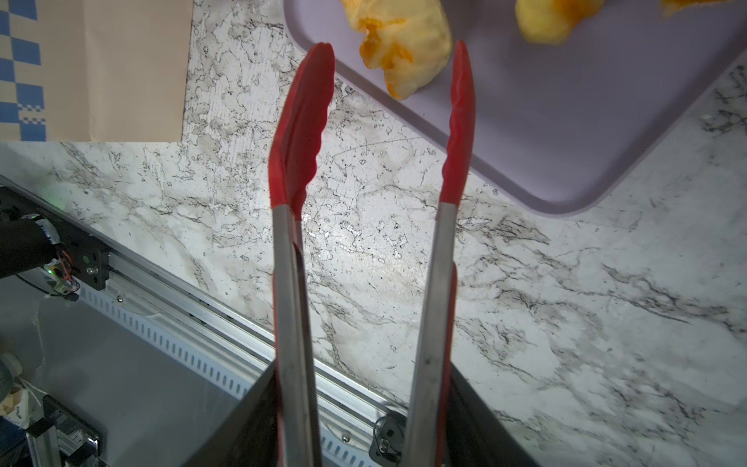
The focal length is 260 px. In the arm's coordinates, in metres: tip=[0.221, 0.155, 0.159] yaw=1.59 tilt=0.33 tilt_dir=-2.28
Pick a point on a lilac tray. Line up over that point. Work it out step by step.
Lilac tray: pixel (579, 104)
Where the gripper would land: (406, 245)
Error right in the picture ≈ 0.112 m
Error up in the picture ≈ 0.104 m
Picture right, in the arm's axes = (cos(yaw), sin(yaw)) = (cos(1.59), sin(1.59)) = (-0.019, 1.000)
Picture up, in the arm's axes = (-sin(yaw), cos(yaw)) = (-1.000, -0.019)
Move = error right * picture right + error up * picture up = 0.112 * (-0.019, 1.000) + 0.104 * (-1.000, -0.019) = (-0.106, 0.110) m
Target = tip + move = (0.221, 0.155) + (-0.106, 0.110) = (0.115, 0.265) m
Distance to move = sqrt((-0.106)^2 + 0.110^2) = 0.153 m
Already lined up (within 0.02 m)? 0.153 >= 0.02, so no
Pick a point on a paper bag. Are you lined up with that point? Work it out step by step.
Paper bag: pixel (94, 59)
Where the gripper would land: (406, 245)
Error right in the picture ≈ -0.220 m
Error up in the picture ≈ 0.133 m
Picture right, in the arm's axes = (cos(yaw), sin(yaw)) = (cos(1.59), sin(1.59)) = (-0.019, 1.000)
Picture up, in the arm's axes = (-sin(yaw), cos(yaw)) = (-1.000, -0.019)
Move = error right * picture right + error up * picture up = -0.220 * (-0.019, 1.000) + 0.133 * (-1.000, -0.019) = (-0.129, -0.223) m
Target = tip + move = (0.221, 0.155) + (-0.129, -0.223) = (0.092, -0.068) m
Distance to move = sqrt((-0.129)^2 + (-0.223)^2) = 0.258 m
Lined up (within 0.02 m)? 0.258 >= 0.02, so no
